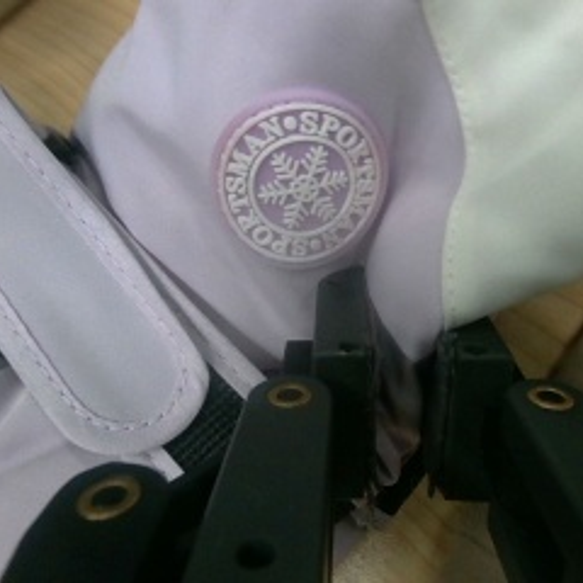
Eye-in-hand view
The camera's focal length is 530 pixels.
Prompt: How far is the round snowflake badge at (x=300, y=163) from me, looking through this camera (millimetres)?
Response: The camera is 79 mm from the round snowflake badge at (x=300, y=163).

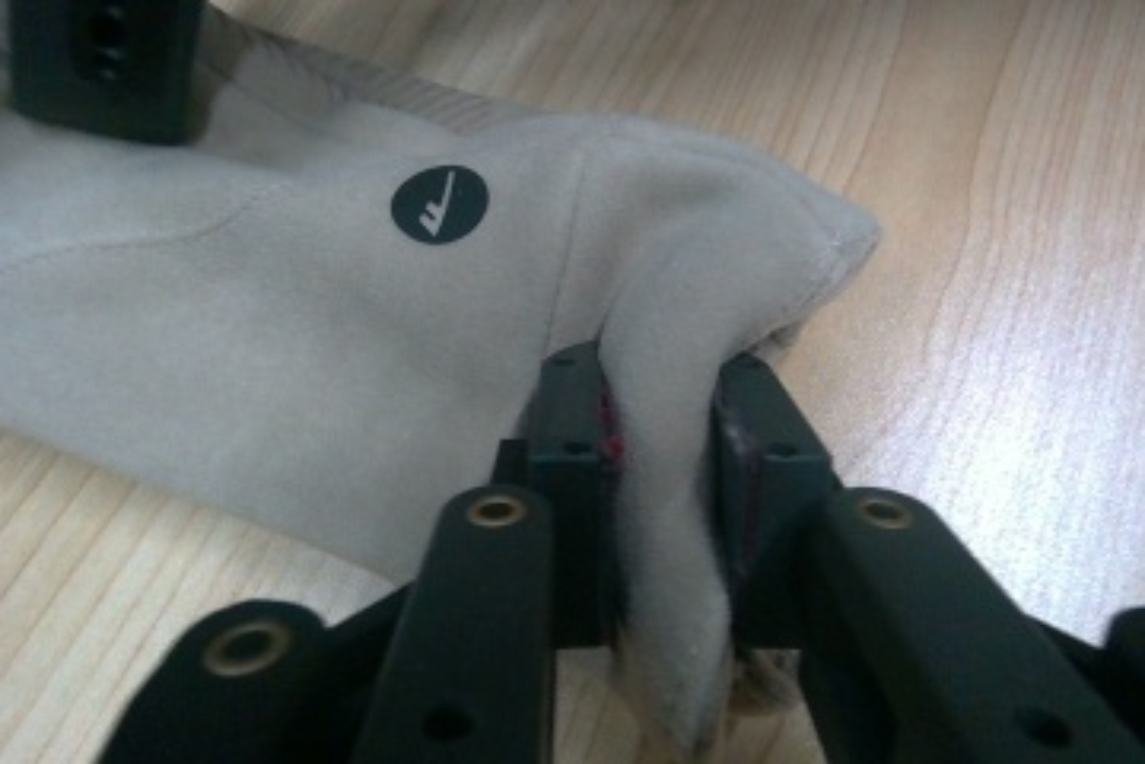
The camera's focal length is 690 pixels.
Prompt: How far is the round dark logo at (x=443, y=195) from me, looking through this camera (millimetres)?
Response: The camera is 122 mm from the round dark logo at (x=443, y=195).

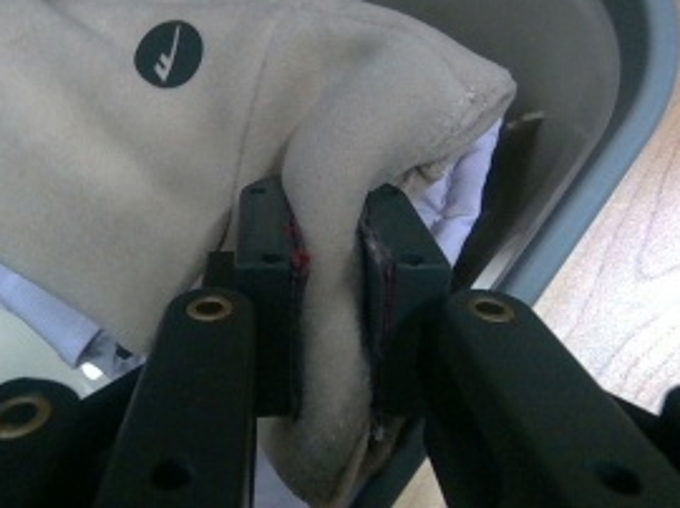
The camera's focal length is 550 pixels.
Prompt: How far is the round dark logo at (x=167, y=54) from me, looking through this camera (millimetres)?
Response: The camera is 123 mm from the round dark logo at (x=167, y=54).

